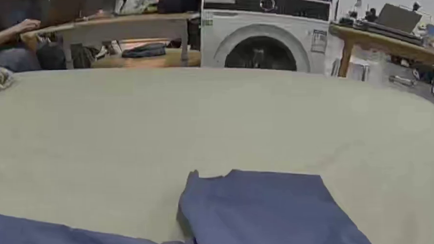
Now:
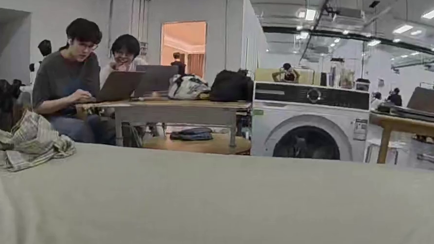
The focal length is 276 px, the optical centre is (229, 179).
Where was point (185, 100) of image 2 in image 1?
[131, 15]
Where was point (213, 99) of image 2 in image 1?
[160, 11]
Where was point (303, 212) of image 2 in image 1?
[225, 122]
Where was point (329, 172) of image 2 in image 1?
[272, 83]
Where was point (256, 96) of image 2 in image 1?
[205, 5]
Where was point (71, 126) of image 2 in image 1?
[13, 57]
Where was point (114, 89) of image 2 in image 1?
[59, 12]
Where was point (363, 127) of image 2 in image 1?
[322, 39]
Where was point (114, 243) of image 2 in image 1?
[19, 169]
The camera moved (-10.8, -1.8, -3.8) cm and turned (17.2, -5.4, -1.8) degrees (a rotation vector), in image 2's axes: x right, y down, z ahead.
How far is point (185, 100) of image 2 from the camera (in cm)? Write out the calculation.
In image 1: (131, 15)
Lens distortion: too large to triangulate
Estimated depth ≈ 145.1 cm
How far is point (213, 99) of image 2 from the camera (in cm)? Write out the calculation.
In image 1: (160, 11)
Lens distortion: too large to triangulate
Estimated depth ≈ 140.9 cm
